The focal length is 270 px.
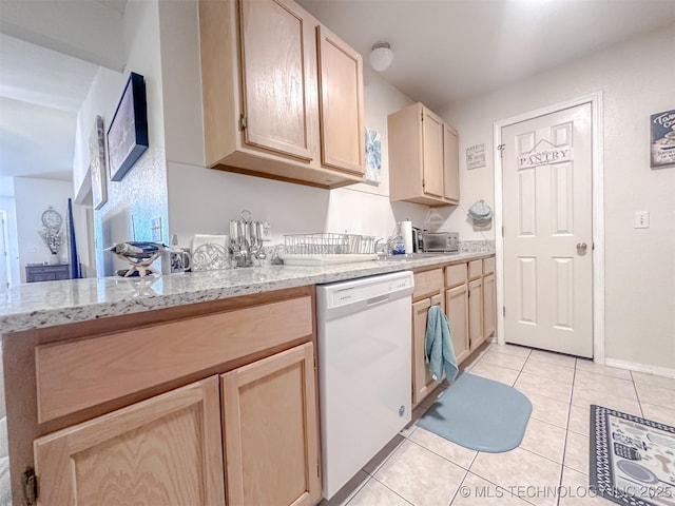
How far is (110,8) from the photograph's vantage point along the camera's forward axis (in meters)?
1.53

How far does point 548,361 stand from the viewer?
7.16 feet

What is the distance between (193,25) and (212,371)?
153 cm

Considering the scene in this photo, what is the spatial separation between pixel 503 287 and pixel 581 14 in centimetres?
201

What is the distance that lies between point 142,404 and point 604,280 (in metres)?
2.90

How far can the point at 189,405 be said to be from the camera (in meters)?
0.65

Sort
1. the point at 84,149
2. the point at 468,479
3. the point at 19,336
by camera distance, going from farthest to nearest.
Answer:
the point at 84,149 → the point at 468,479 → the point at 19,336

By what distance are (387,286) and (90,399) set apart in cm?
96

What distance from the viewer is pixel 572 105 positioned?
218cm

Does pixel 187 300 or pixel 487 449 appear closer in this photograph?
pixel 187 300

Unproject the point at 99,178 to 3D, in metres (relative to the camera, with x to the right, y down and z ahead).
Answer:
(-1.87, -0.58, 2.12)

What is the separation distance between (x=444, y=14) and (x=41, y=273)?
656cm

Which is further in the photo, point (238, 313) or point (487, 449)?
point (487, 449)

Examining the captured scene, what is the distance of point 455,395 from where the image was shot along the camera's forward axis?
171cm

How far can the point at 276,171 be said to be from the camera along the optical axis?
1.45 m

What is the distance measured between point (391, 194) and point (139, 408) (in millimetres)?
2235

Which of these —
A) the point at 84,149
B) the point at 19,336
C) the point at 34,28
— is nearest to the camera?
the point at 19,336

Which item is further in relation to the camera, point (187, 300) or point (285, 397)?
point (285, 397)

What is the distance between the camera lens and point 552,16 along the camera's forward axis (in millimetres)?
1691

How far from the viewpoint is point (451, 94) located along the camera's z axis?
262 cm

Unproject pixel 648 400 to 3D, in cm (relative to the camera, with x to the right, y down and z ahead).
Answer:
(185, 87, 160)

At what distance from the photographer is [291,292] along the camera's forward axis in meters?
0.87

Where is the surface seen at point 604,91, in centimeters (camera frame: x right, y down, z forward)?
(203, -123, 205)
